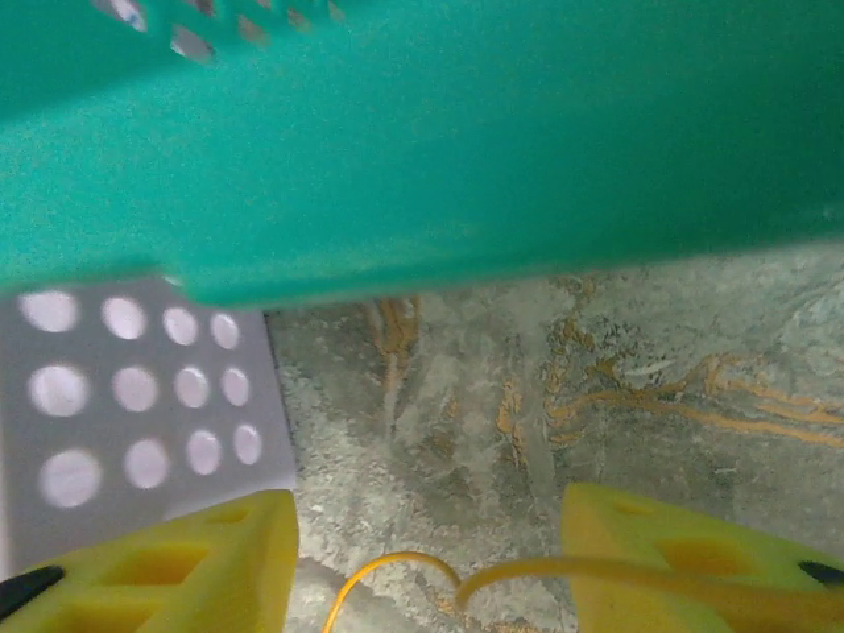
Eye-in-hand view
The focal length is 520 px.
lateral correction for the teal plastic basket at x=191, y=183: left 15 mm
camera-to-teal plastic basket at x=191, y=183 distance: 32 mm
